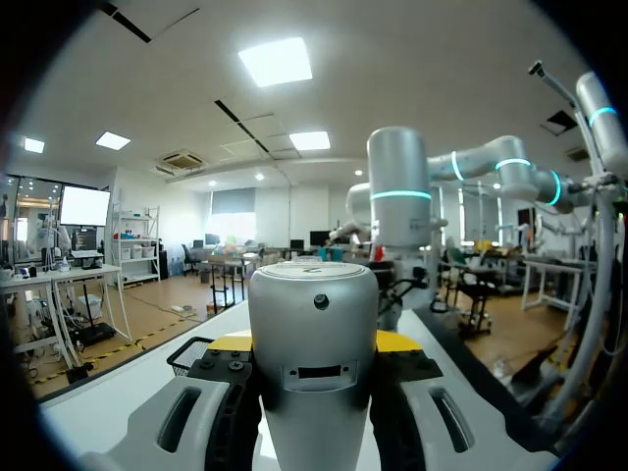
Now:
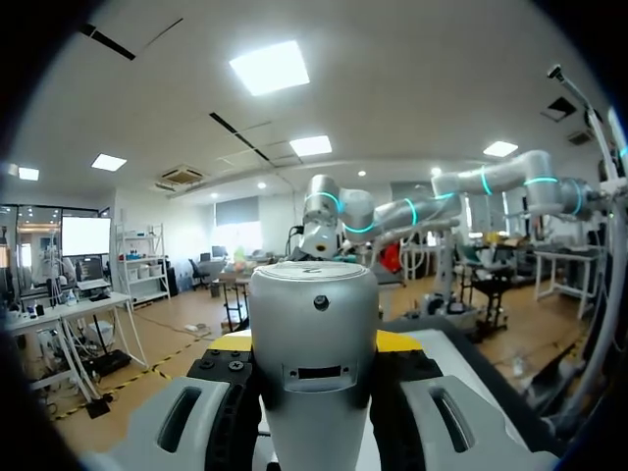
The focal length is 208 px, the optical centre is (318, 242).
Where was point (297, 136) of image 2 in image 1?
[297, 130]
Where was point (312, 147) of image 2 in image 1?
[311, 142]
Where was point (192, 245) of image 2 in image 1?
[186, 231]
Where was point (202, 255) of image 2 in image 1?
[195, 242]
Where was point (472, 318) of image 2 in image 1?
[455, 319]
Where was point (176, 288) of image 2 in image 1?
[166, 272]
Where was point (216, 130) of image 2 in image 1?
[219, 117]
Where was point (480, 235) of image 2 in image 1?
[471, 243]
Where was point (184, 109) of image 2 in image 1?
[191, 95]
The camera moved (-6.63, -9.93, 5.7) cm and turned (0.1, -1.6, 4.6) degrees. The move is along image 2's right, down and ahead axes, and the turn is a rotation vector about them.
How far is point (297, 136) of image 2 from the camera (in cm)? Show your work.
In image 1: (297, 130)
Lens distortion: too large to triangulate
Depth by eye ~ 280.3 cm
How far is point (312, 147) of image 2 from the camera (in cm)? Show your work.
In image 1: (311, 142)
Lens distortion: too large to triangulate
Depth by eye ~ 316.2 cm
